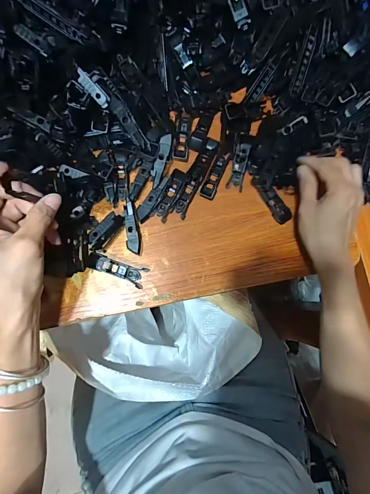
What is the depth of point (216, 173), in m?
0.36
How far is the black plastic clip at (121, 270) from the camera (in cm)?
33.3
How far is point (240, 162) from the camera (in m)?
0.35
